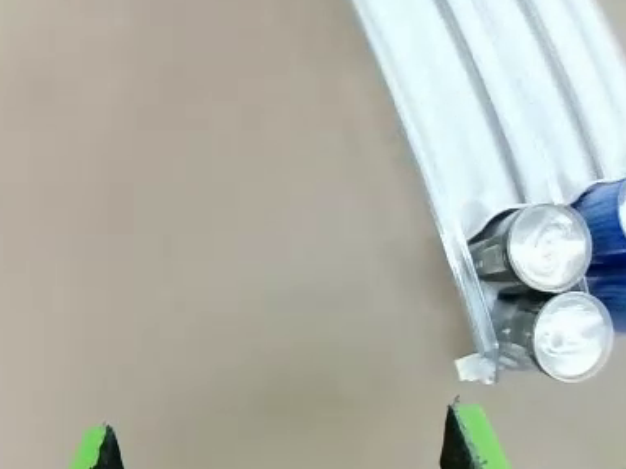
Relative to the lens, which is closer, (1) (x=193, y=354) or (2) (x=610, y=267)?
(2) (x=610, y=267)

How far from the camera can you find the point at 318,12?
1.548 ft

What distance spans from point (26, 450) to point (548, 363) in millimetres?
418

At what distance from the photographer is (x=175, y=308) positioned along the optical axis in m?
0.452

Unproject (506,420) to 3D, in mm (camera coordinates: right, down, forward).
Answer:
(157, 145, 438)

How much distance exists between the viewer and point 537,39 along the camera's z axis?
46.3cm

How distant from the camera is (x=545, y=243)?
12.86 inches

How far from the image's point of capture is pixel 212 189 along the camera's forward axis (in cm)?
45.9

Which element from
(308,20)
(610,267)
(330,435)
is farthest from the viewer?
(308,20)

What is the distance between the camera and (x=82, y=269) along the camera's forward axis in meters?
0.456

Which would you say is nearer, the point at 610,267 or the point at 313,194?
the point at 610,267

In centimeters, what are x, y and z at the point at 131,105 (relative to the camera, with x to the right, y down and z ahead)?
(-14.9, -10.9, 46.7)

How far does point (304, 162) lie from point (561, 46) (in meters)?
0.246

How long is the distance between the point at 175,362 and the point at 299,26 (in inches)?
11.46

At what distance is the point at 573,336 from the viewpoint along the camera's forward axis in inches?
12.60

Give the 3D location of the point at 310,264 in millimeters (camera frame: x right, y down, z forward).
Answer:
(-2, 23, 452)

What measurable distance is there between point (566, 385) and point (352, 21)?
34.2cm

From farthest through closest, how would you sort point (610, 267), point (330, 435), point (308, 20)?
point (308, 20), point (330, 435), point (610, 267)

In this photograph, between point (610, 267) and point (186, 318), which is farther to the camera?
point (186, 318)

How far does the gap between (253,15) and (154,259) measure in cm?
22.0

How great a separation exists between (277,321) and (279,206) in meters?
0.089

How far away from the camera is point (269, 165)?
0.460 metres

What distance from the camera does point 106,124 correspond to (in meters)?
0.466
